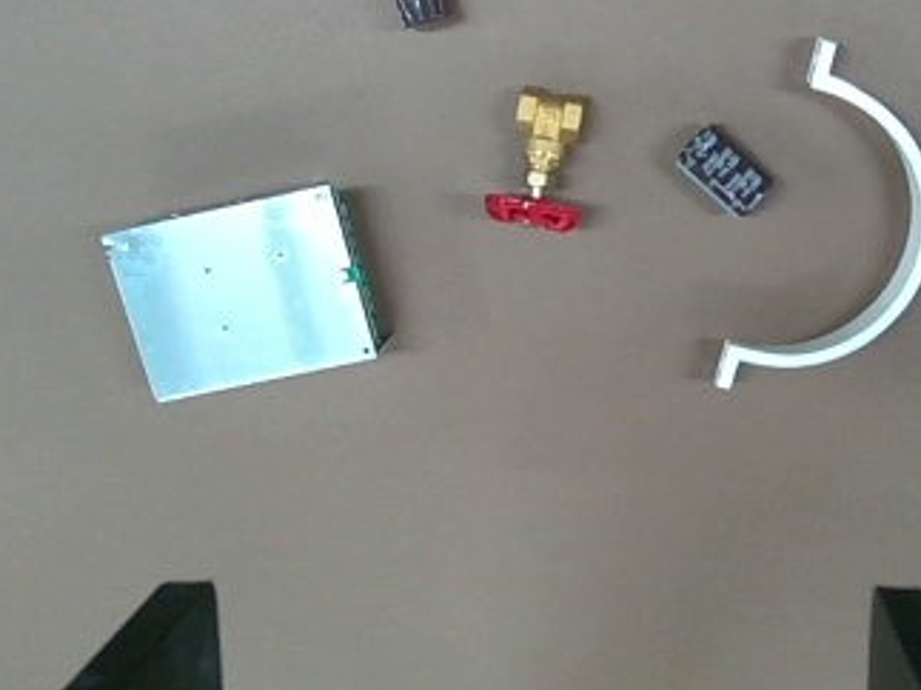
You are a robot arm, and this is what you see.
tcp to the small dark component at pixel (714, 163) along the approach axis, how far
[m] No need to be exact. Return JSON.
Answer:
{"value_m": 0.43}
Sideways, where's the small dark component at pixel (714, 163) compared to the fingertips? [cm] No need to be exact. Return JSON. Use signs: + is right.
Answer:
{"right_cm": 6}
